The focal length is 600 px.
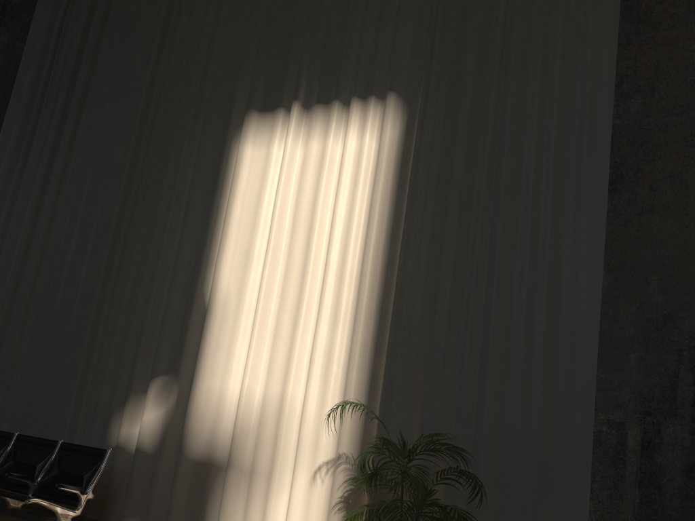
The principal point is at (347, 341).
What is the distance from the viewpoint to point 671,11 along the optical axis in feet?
15.9

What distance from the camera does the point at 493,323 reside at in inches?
186

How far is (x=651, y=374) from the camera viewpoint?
431 centimetres

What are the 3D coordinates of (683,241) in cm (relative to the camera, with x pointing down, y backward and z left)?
(-74, -442, -249)

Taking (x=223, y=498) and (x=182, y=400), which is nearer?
(x=223, y=498)

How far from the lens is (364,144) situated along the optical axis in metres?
5.60

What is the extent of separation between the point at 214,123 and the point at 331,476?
4011mm

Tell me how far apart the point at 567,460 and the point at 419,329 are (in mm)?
1530

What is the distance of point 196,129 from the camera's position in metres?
6.63

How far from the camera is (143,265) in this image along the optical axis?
21.0ft

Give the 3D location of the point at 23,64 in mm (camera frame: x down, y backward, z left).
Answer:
(-3843, -8291, 4505)

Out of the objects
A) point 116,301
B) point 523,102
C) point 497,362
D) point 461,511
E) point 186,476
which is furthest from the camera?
point 116,301

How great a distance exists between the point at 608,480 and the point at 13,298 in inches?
267

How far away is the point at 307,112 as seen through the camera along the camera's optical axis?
6.04 meters

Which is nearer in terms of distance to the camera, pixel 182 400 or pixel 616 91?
pixel 616 91

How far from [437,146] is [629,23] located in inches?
72.3

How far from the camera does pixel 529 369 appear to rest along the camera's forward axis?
14.8 feet

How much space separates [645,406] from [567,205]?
1.64m

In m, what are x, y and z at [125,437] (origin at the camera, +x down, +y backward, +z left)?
(0.97, -5.97, 2.22)

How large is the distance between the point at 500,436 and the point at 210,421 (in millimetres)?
2691

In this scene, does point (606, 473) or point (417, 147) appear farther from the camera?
point (417, 147)

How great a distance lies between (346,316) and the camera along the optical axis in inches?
208

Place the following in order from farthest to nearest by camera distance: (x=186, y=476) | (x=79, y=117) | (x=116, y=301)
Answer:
(x=79, y=117), (x=116, y=301), (x=186, y=476)
